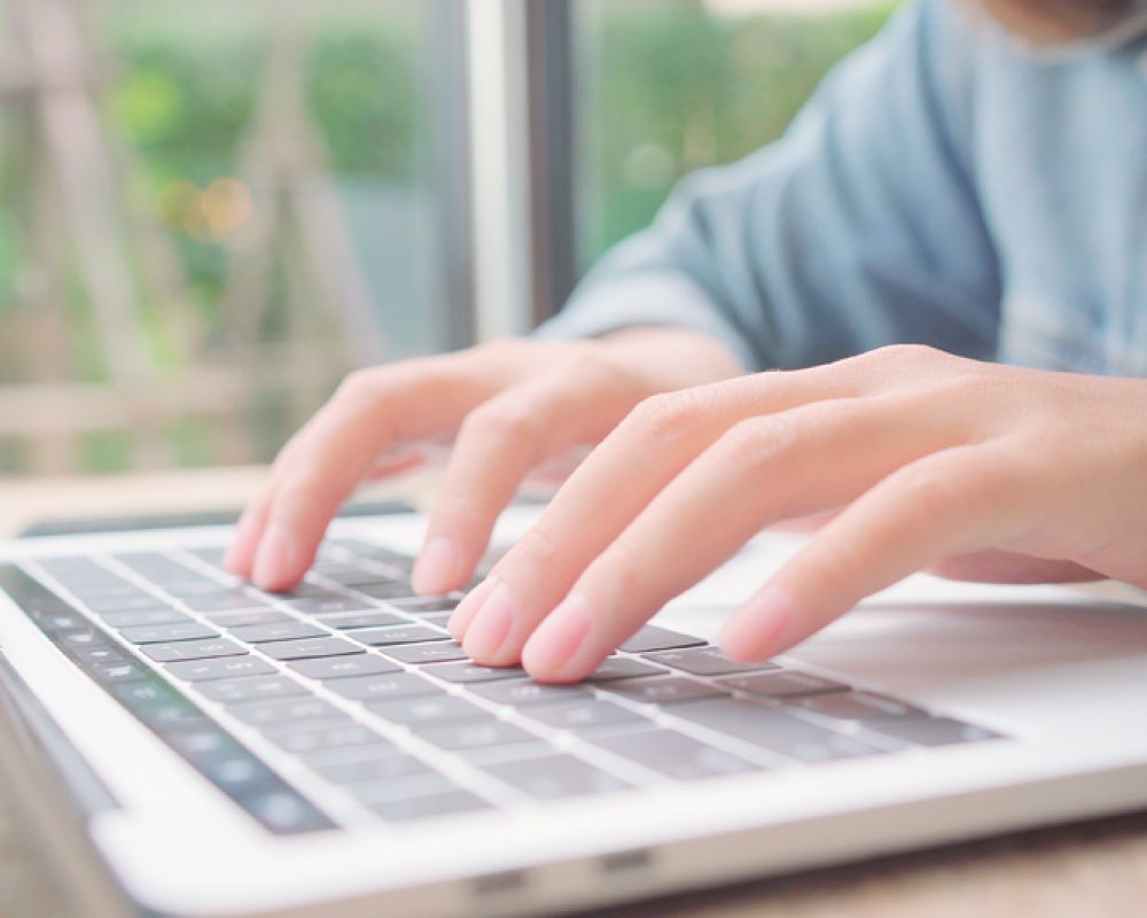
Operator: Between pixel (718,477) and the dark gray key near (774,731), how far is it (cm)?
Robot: 5.1
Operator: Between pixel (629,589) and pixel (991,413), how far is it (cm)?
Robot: 6.5
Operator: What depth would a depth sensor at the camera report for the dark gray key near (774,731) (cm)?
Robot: 26.5
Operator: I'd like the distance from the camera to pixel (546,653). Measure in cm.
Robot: 29.1
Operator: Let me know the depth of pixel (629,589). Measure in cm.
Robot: 29.8
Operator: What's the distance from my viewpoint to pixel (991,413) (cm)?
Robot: 31.7
